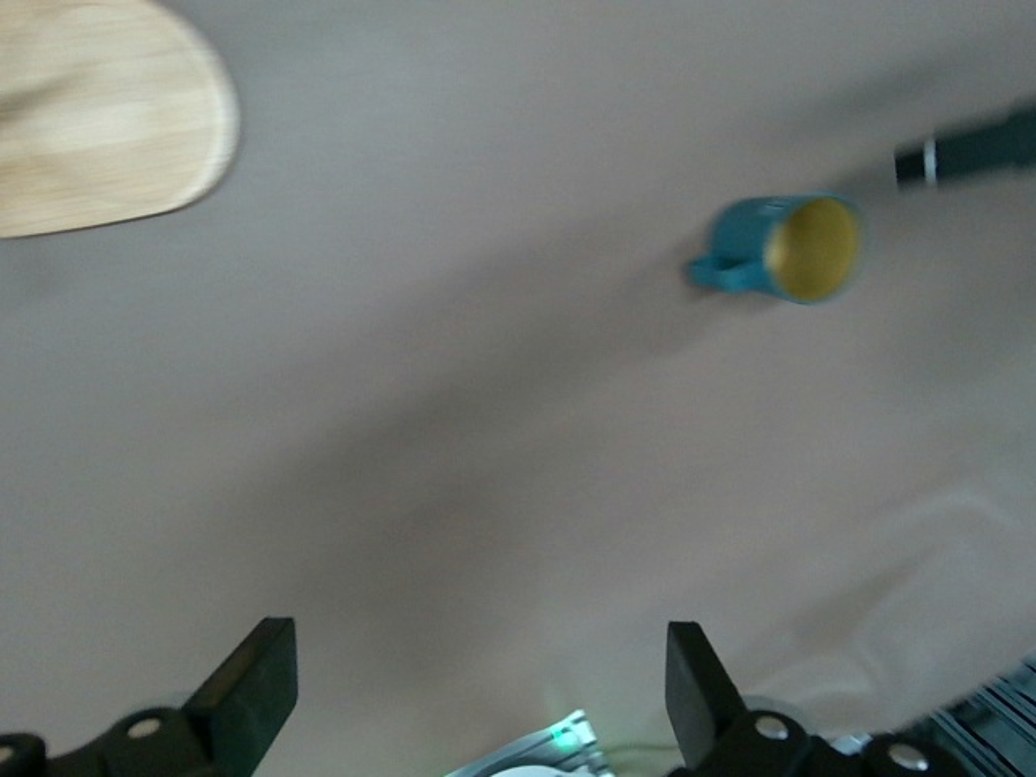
Judging from the image, the cup at [750, 254] is about 11.2cm long.
The true width of the cup at [750, 254] is 7.3cm.
In camera coordinates, the cup at [750, 254] has a depth of 47.3cm.
